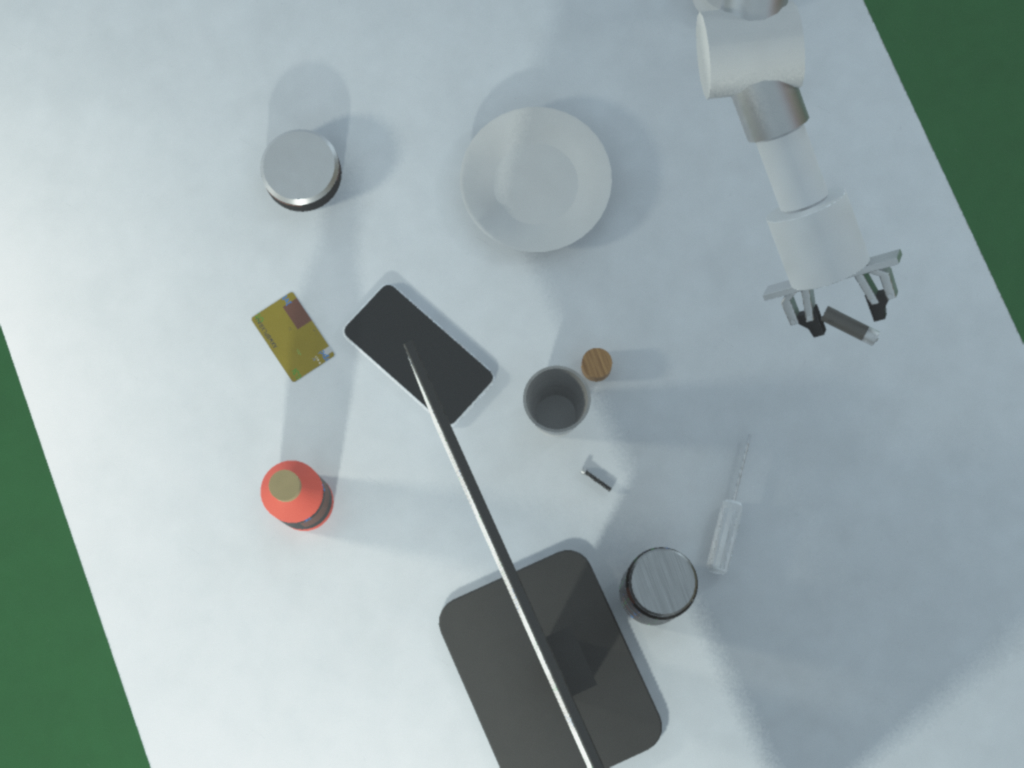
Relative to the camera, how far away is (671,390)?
1.708 m

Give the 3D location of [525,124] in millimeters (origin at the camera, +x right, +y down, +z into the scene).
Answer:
(15, -283, 1753)

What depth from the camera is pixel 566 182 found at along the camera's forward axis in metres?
1.750

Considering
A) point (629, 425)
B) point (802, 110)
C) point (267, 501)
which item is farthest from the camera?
point (629, 425)

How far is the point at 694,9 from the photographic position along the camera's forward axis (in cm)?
179.0

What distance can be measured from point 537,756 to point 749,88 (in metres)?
0.716

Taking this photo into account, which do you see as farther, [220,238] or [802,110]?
[220,238]

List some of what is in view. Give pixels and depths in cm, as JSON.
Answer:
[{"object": "cup", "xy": [556, 400], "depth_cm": 170.4}, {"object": "card", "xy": [292, 337], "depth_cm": 172.5}]

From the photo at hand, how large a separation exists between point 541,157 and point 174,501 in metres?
0.541

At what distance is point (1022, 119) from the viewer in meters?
2.639

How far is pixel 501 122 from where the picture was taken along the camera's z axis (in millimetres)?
1749

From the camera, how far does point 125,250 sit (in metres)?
1.748

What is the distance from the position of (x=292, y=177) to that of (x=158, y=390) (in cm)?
26.9

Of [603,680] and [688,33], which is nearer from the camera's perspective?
[603,680]

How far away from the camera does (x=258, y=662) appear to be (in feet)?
5.450

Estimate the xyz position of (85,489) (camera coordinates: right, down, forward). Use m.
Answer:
(-0.451, 0.112, 1.698)

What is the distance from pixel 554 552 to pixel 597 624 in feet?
0.286

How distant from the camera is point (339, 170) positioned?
173.6 cm
